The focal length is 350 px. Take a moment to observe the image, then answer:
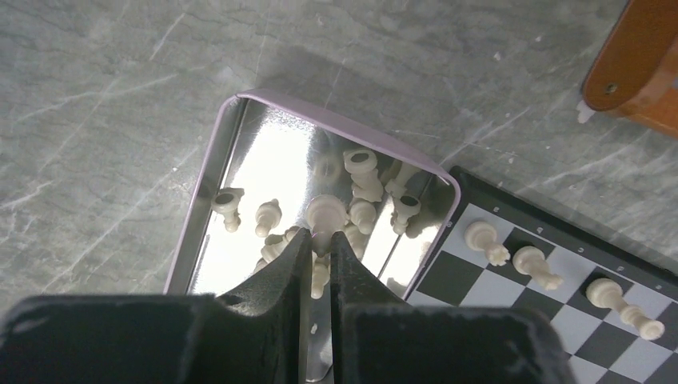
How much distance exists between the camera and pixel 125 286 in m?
0.230

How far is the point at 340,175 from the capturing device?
20.4 centimetres

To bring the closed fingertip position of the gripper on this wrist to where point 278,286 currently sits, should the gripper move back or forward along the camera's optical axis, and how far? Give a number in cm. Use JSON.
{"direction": "back", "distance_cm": 6.4}

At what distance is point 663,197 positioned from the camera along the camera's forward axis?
21.7 cm

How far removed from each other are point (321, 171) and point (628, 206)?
0.197 metres

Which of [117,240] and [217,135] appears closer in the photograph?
[217,135]

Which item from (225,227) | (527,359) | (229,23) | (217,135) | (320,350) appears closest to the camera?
(527,359)

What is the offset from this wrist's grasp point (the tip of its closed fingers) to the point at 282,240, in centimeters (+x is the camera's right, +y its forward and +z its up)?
(-2.8, 6.3, -1.1)

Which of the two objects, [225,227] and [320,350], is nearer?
[225,227]

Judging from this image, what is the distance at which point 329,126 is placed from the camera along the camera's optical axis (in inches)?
5.85

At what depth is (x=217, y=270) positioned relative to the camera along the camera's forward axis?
223mm

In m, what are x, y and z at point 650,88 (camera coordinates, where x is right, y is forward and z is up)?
(0.143, 0.156, 0.048)

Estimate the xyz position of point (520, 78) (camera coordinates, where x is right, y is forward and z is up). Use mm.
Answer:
(102, 192, 64)

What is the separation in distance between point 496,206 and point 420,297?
0.073 m

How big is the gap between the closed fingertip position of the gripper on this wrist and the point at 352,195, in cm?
5.7

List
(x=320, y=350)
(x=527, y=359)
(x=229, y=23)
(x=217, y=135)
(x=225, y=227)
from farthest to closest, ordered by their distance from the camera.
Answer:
(x=320, y=350) → (x=225, y=227) → (x=229, y=23) → (x=217, y=135) → (x=527, y=359)

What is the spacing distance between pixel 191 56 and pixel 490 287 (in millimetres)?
222

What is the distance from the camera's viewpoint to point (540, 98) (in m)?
0.195

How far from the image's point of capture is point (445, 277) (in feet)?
0.701

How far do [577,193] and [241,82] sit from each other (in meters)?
0.214

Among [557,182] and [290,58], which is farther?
[557,182]

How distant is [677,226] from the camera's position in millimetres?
224

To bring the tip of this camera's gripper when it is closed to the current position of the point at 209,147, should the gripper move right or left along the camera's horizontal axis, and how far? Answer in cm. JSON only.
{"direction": "left", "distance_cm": 5.0}

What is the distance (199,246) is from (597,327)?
0.268 meters

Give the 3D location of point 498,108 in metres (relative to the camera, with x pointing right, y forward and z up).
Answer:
(0.092, 0.197, 0.049)

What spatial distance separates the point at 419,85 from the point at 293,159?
3.24 inches

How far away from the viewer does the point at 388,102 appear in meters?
0.194
